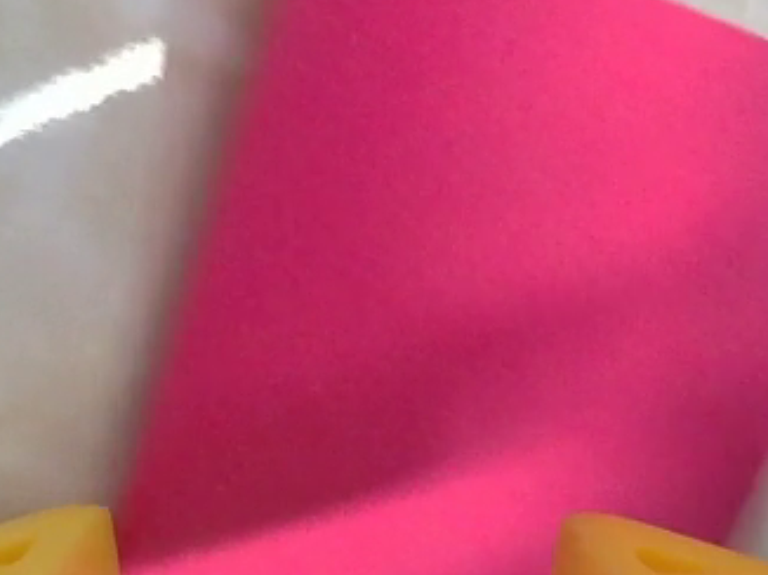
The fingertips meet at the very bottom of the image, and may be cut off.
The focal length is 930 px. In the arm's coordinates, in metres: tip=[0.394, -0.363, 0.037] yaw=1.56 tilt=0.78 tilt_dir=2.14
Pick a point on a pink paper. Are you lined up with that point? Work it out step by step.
Pink paper: at (545, 229)
Spot straight below the gripper: (248, 507)
Gap right in the image ~ 0.045 m
Gap up in the image ~ 0.030 m
Image right, in the arm's axes = (cos(yaw), sin(yaw)) = (cos(1.56), sin(1.56)) = (0.011, 1.000)
Image up, in the arm's axes = (-sin(yaw), cos(yaw)) = (-1.000, 0.011)
Move = gap right * image right + gap up * image up = 0.045 * (0.011, 1.000) + 0.030 * (-1.000, 0.011) = (-0.030, 0.045) m
New position = tip + move = (0.394, -0.363) + (-0.030, 0.045) = (0.364, -0.318) m
Length of the move = sqrt((-0.030)**2 + 0.045**2) = 0.054 m
Lined up (within 0.02 m)? 0.054 >= 0.02, so no
